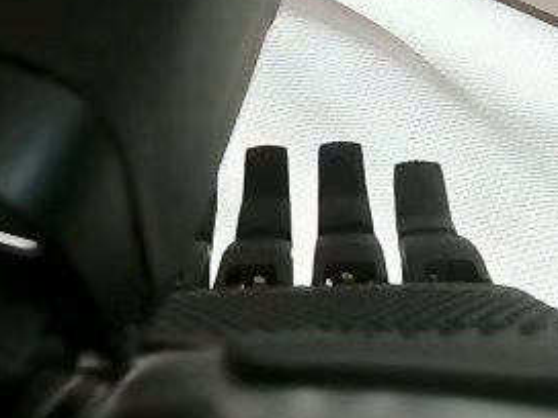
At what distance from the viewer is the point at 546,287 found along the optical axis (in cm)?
32.0

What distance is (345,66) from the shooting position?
35.0 centimetres

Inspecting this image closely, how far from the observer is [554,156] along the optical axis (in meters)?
0.34

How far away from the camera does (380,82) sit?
13.73 inches
